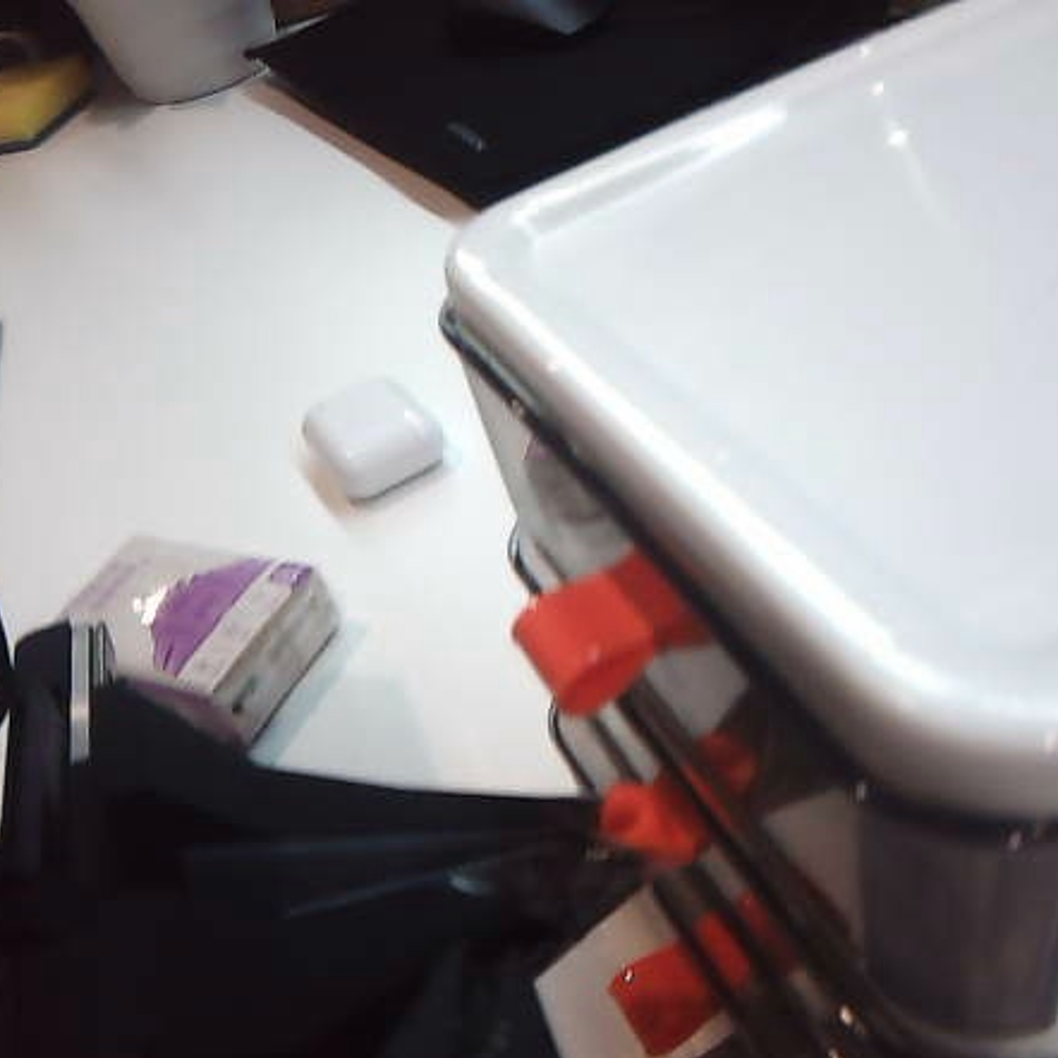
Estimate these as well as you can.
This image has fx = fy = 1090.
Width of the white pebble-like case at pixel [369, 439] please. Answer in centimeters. 4.0
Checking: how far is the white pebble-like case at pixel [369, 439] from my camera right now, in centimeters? 38.9
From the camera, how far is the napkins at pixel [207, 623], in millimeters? 318
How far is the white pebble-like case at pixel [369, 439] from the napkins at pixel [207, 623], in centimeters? 10.0
